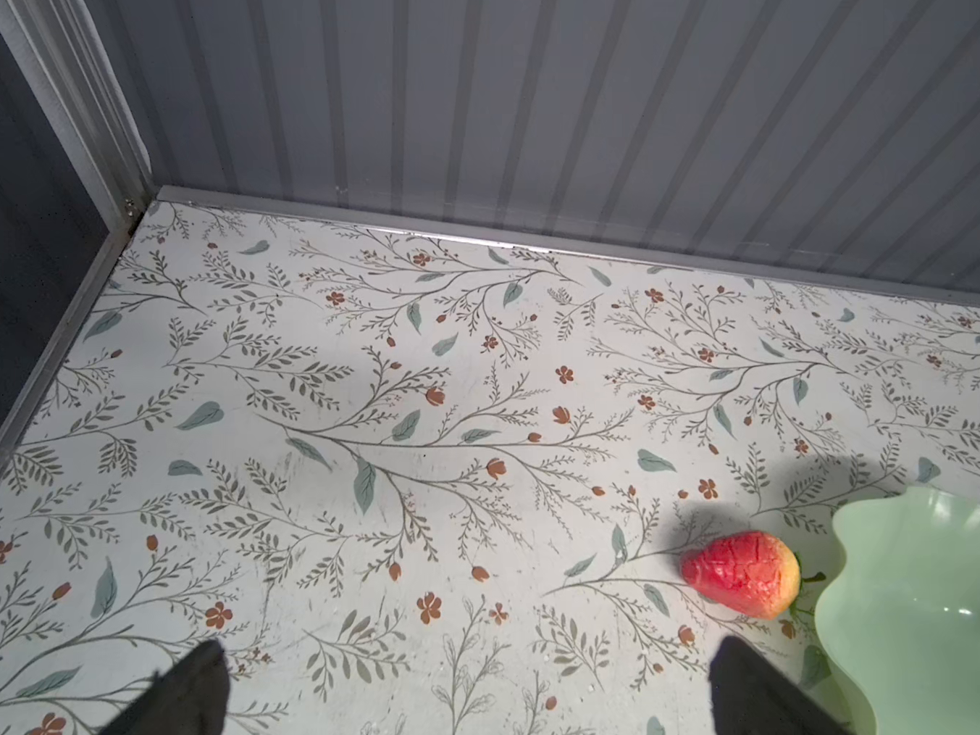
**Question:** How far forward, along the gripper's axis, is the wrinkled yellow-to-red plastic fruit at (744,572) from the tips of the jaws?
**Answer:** 16.3 cm.

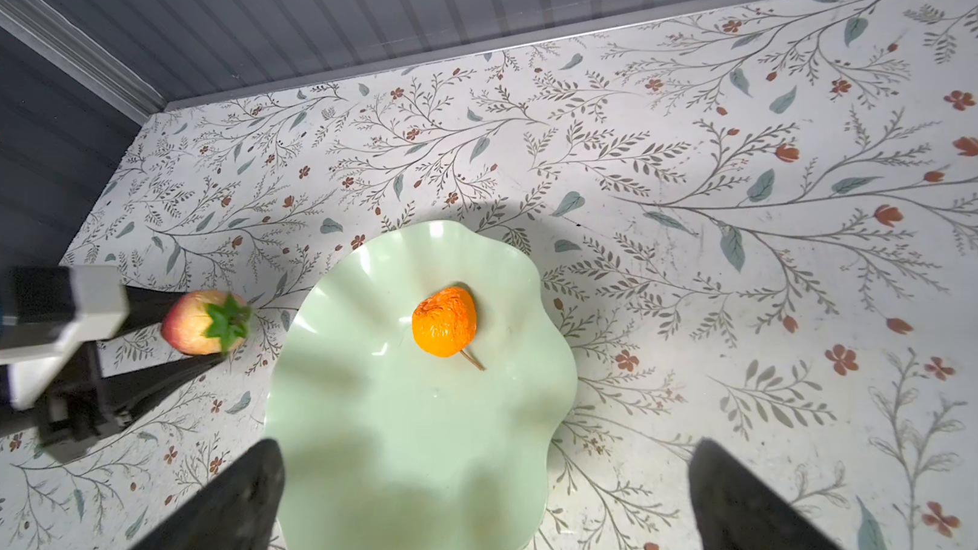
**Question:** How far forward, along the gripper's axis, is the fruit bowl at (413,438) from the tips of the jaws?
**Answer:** 15.2 cm.

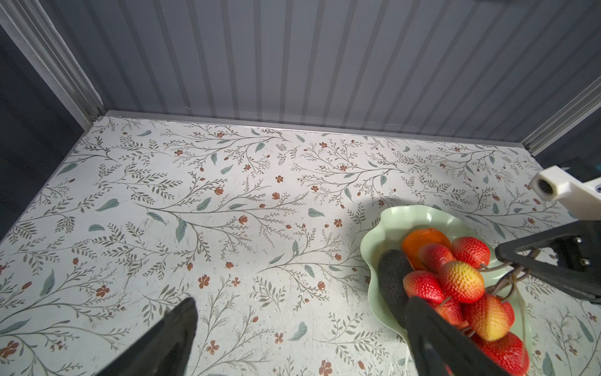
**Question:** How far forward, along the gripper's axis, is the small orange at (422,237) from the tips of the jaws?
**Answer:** 20.0 cm.

